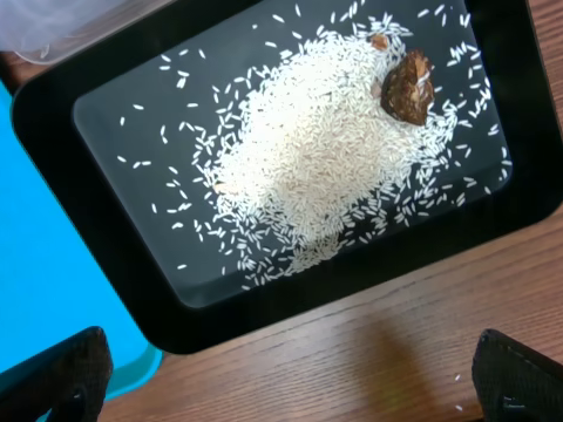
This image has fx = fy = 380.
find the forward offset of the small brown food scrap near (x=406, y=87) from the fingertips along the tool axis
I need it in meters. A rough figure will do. 0.14 meters or so.
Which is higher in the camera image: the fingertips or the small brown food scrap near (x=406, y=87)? The small brown food scrap near (x=406, y=87) is higher in the camera image.
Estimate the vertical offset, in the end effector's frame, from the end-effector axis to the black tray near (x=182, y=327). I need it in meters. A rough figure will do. The up/down move of the end effector in its own frame that lines it up with the black tray near (x=182, y=327) is 0.11 meters down.
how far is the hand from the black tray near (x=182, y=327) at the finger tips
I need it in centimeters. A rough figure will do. That's about 19 centimeters.
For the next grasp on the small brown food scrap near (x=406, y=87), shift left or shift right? The answer is right.
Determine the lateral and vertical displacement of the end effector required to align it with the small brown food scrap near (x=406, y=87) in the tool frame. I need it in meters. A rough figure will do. It's 0.06 meters right and 0.05 meters up in the gripper's frame.
